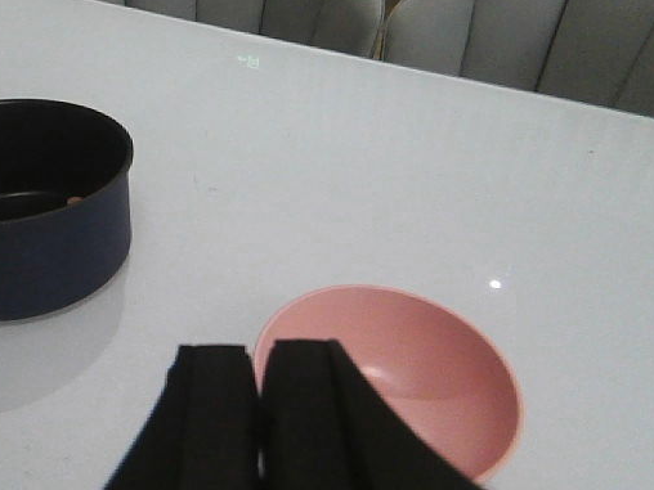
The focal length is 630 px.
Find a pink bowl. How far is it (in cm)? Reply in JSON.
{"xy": [430, 364], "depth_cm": 37.0}
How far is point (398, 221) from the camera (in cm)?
54.3
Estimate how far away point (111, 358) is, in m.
0.397
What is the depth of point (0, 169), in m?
0.517
